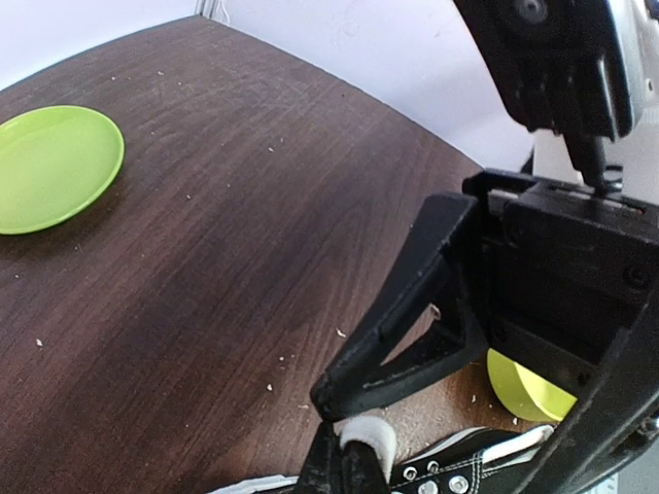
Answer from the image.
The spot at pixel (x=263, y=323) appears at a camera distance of 22.7 cm.
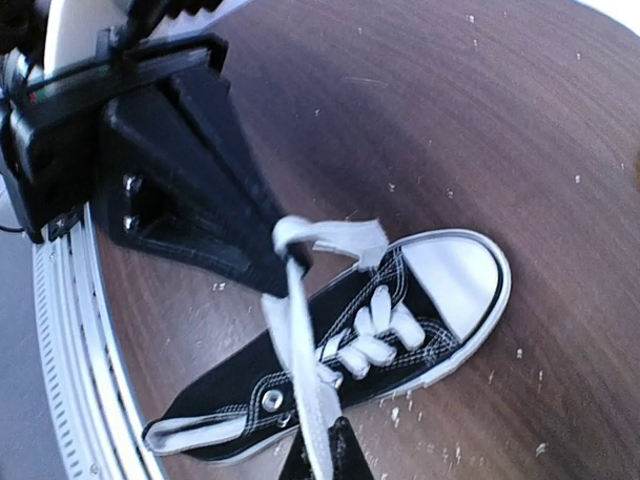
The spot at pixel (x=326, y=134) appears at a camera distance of 32.6 cm.
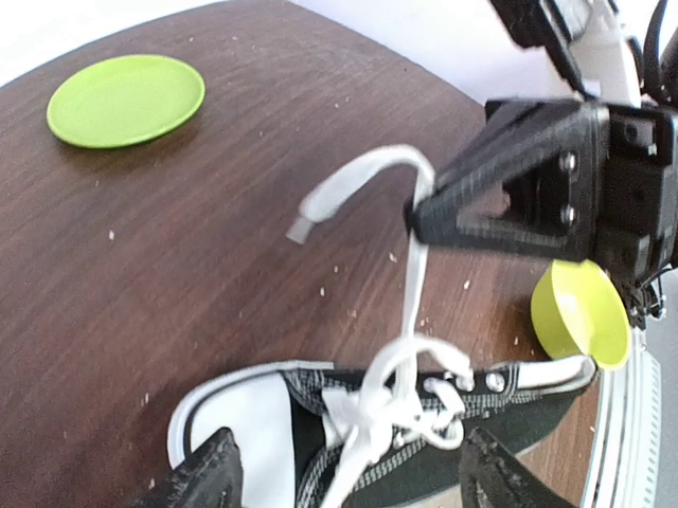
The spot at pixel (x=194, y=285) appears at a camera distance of 21.0 cm.
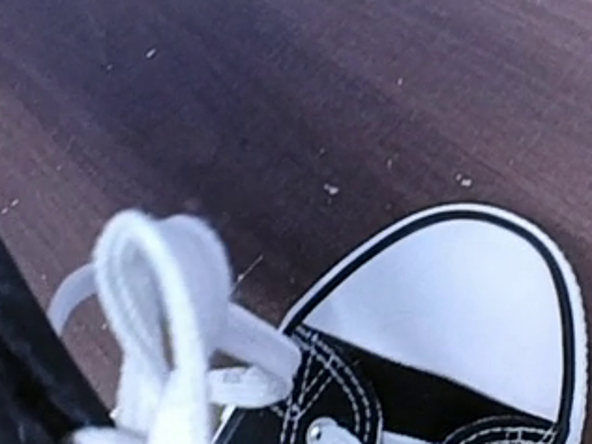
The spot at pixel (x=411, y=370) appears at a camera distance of 14.8 cm.
